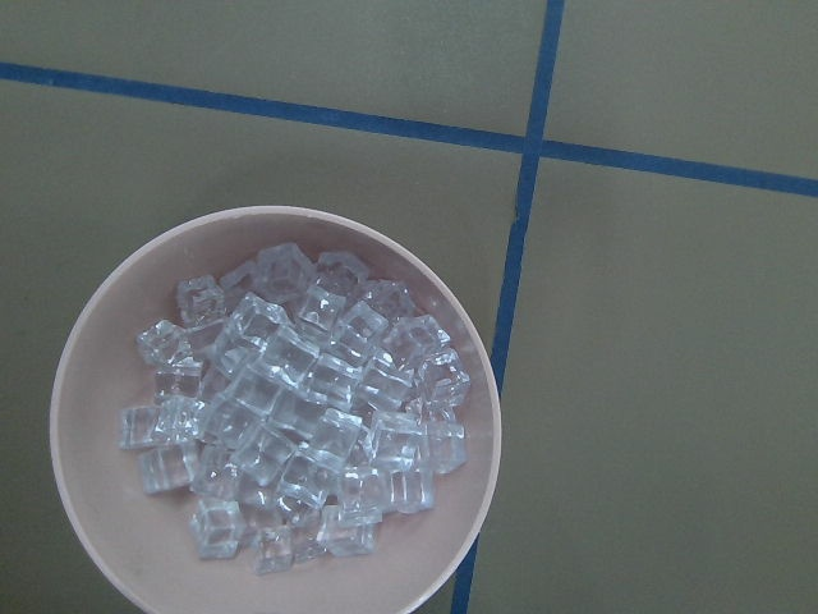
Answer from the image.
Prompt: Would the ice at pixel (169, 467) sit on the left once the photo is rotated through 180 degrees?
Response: no

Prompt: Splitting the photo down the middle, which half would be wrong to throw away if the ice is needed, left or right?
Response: left

